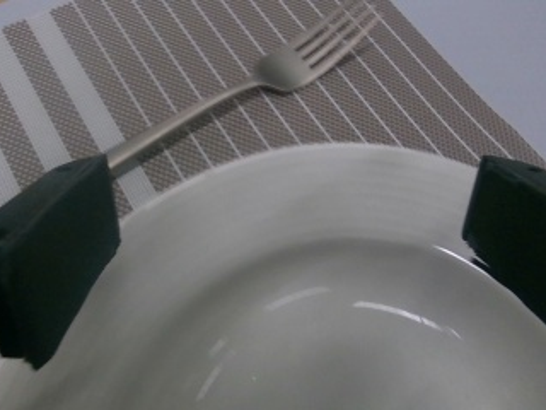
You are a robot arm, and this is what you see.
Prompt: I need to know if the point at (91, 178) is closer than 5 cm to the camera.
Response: nope

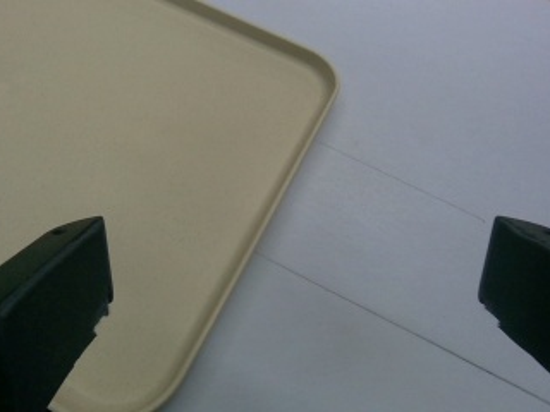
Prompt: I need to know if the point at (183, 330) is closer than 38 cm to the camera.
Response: yep

